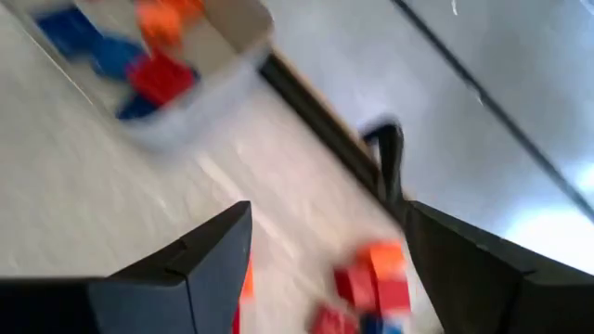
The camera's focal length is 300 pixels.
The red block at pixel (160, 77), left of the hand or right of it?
For alignment with the red block at pixel (160, 77), the direction of travel is left.
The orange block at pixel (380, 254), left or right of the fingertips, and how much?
Laterally, the orange block at pixel (380, 254) lies away from the gripper tips by 6.1 centimeters right.
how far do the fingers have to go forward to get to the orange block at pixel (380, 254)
Looking down the gripper's axis, the fingertips are behind the orange block at pixel (380, 254) by 12.0 centimeters.
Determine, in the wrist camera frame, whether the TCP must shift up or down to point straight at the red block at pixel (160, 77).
Per the wrist feed, pointing the jaws at the red block at pixel (160, 77) needs a move up.
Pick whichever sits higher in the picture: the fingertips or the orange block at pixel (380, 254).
In the picture, the fingertips appear higher than the orange block at pixel (380, 254).
